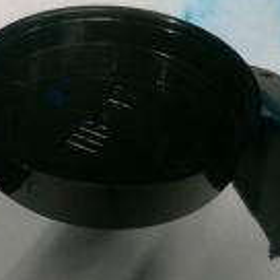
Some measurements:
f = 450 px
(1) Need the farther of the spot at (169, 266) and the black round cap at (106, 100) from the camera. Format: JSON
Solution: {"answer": "spot at (169, 266)"}
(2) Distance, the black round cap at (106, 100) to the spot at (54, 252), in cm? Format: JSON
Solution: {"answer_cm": 4.9}
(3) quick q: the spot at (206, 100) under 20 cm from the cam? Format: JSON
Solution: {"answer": true}
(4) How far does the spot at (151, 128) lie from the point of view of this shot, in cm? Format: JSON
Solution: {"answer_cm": 9.9}
